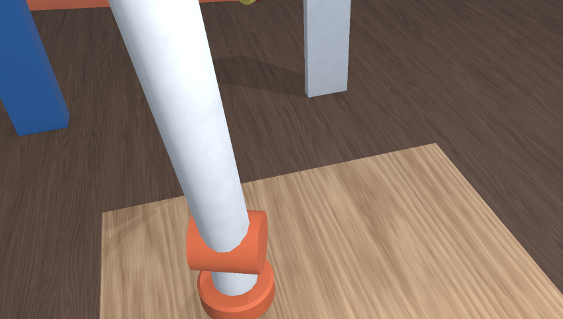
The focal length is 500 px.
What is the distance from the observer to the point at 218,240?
540 millimetres

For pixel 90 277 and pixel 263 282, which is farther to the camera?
pixel 90 277

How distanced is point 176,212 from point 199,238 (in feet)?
0.770

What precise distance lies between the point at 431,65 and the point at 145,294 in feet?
6.920

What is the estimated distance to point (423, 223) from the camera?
74.3 centimetres

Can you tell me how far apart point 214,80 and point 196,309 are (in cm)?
36.7

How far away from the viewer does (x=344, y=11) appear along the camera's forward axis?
205.9 cm

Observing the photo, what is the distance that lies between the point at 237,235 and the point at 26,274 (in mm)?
1306

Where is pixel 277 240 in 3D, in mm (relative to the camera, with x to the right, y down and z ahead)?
(-6, 118, 731)

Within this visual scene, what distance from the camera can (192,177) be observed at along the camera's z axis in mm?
450

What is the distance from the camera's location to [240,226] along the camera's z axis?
0.538m

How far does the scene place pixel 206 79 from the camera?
1.233 ft

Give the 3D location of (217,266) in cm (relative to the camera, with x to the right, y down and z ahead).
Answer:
(-7.3, 12.2, 56.9)

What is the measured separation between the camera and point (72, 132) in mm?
2158

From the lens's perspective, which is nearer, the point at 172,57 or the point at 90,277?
the point at 172,57

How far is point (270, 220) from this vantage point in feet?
2.498

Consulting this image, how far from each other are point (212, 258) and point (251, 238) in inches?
2.01

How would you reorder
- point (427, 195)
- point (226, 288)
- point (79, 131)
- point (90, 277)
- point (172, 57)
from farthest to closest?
point (79, 131) > point (90, 277) > point (427, 195) > point (226, 288) > point (172, 57)

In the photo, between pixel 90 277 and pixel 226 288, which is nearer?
pixel 226 288

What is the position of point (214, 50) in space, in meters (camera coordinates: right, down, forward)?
(-0.359, -0.584, 2.683)

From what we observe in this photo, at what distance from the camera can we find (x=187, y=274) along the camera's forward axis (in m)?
0.691

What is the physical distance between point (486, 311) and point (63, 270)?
4.441ft

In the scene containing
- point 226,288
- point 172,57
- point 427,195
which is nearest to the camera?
point 172,57
